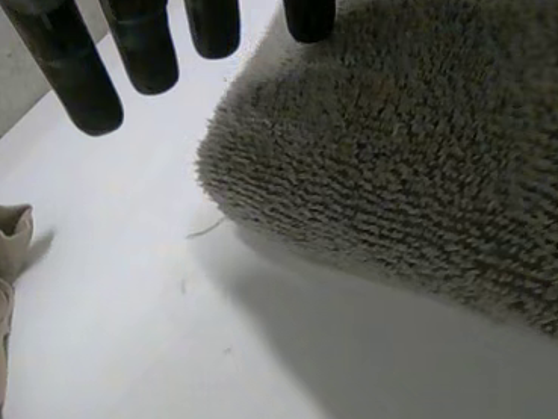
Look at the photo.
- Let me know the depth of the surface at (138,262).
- 10.6 in.
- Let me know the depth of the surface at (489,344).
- 5.5 in.
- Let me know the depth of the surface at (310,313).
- 7.1 in.
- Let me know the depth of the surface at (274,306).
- 7.6 in.
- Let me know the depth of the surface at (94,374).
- 9.1 in.
